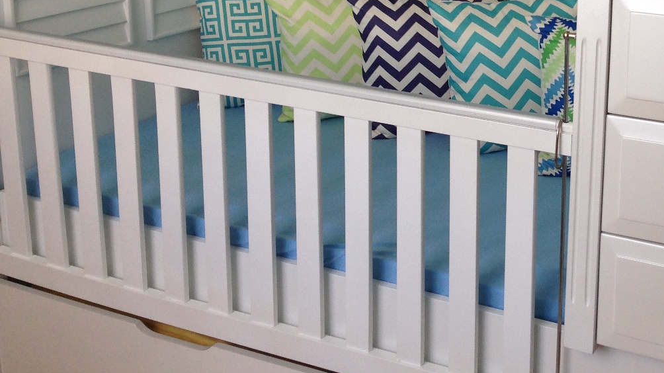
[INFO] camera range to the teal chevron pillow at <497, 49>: 328.2 cm
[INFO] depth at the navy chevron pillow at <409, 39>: 340.0 cm
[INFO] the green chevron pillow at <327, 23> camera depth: 347.9 cm
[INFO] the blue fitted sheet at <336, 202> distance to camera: 307.8 cm
